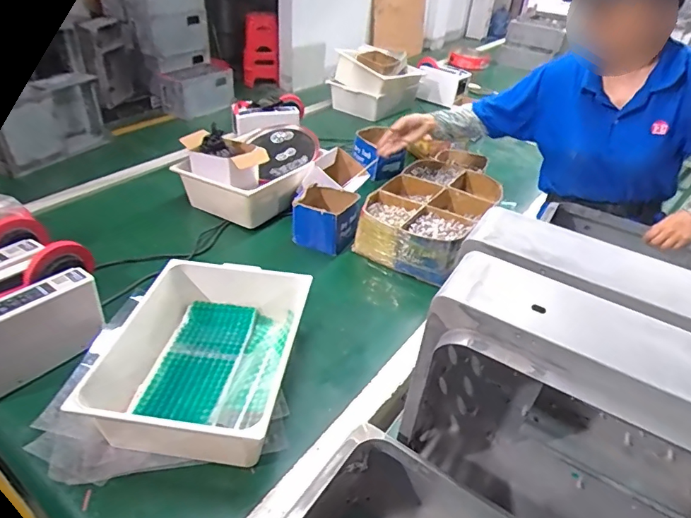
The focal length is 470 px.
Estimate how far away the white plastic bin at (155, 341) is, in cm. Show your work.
Edge pixels: (214, 264), (156, 454)
Real span ≈ 34.3 cm
Span in pixels = sqrt((214 - 156)^2 + (454 - 264)^2) = 199 px
Distance from the camera = focal length * real span / span in pixels = 470 * 34.3 / 199 = 81.0 cm
